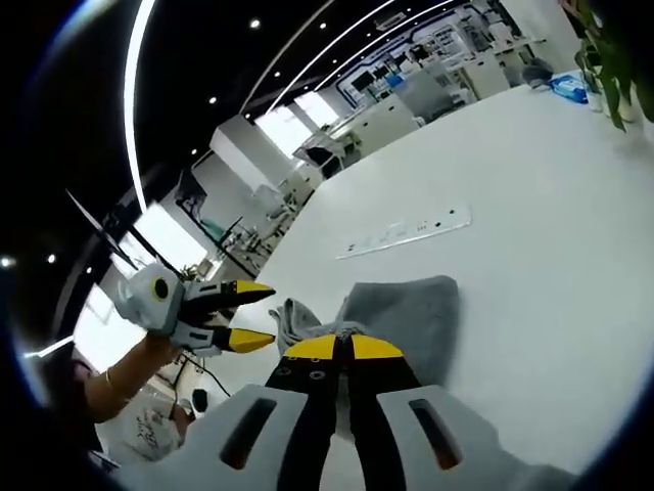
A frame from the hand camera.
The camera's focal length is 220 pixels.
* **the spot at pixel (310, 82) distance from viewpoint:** 542 cm.
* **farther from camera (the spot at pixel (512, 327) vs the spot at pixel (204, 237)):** The spot at pixel (204, 237).
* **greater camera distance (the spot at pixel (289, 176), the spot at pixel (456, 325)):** The spot at pixel (289, 176).
